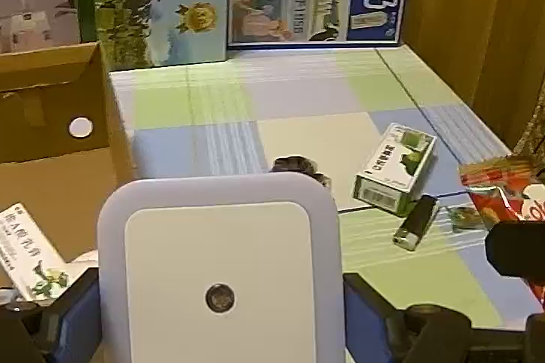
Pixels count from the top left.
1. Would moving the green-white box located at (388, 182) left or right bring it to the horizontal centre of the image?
left
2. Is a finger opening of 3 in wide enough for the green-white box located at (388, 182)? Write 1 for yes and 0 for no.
1
